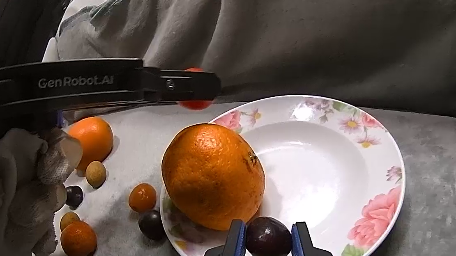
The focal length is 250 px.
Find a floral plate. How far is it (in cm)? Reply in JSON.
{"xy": [332, 163], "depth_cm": 19.9}
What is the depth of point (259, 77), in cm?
28.0
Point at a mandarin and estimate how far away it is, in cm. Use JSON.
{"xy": [214, 178], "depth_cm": 13.8}
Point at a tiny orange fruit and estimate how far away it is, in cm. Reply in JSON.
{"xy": [77, 238], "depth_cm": 16.6}
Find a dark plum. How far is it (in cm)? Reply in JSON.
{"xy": [266, 236], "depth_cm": 11.1}
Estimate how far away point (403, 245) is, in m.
0.144
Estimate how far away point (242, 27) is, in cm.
23.3
